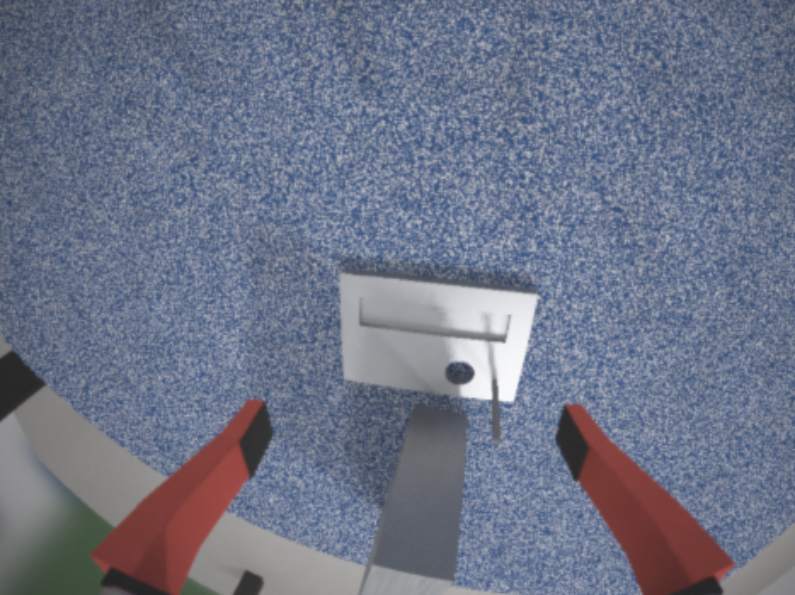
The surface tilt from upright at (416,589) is 90°.
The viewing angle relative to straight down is 27°.
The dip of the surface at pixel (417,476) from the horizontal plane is 90°.
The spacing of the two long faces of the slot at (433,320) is 0.9 inches.
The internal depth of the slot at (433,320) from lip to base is 0.2 inches.
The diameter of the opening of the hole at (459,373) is 0.8 inches.
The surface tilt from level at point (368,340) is 0°.
